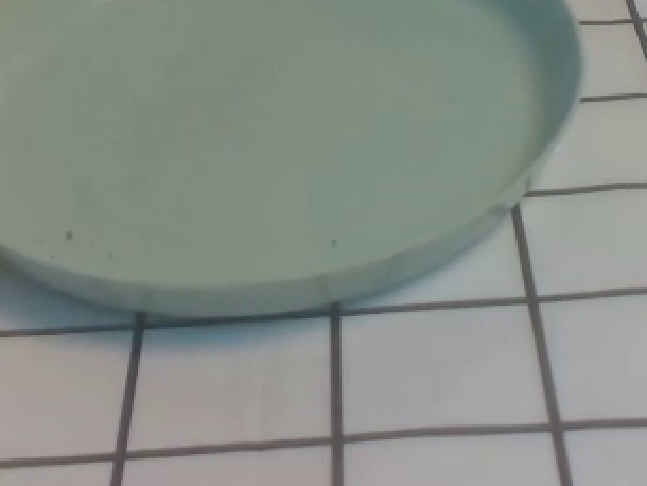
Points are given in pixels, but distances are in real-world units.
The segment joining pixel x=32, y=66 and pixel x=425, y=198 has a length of 5.2 inches.
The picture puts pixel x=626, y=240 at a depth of 12.9 inches.
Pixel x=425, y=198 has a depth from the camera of 13.3 inches.
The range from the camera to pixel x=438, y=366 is 11.7 inches.
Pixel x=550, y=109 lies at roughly 14.0 inches from the camera.
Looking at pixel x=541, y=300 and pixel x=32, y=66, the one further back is pixel x=32, y=66.
